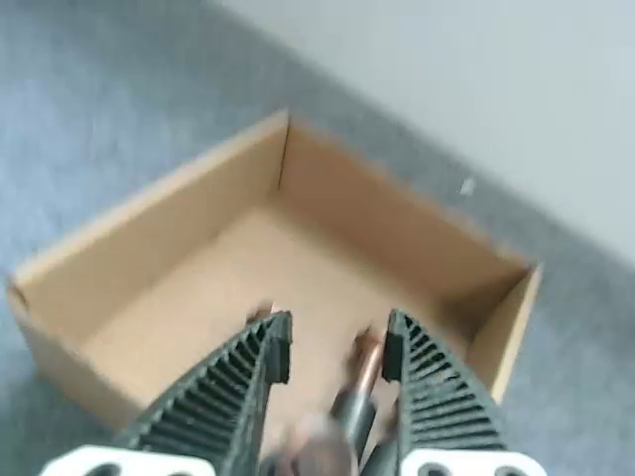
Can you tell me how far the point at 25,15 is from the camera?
1.177ft

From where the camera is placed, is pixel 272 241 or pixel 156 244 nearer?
pixel 156 244

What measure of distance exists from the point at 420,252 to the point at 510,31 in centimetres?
17.1

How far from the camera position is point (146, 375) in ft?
0.602

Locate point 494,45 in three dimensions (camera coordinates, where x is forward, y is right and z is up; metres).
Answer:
(0.307, 0.113, 0.132)

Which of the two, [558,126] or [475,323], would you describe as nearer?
[475,323]

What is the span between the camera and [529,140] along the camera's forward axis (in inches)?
12.75

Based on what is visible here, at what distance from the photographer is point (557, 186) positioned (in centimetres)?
32.8

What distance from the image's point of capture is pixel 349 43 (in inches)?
14.79

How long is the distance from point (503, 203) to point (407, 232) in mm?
137

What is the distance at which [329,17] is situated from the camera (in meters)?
0.375

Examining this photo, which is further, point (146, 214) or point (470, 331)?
point (470, 331)

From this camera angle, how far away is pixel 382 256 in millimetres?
256

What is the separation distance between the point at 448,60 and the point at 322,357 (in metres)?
0.241

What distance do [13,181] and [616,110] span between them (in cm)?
35.5

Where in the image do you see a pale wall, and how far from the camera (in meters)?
[496, 89], 0.321 meters

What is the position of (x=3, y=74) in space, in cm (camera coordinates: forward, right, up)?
(29.8, -21.8, 11.0)

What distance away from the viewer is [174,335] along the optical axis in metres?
0.198

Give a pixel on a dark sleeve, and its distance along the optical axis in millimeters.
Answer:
[354, 411], 175 millimeters
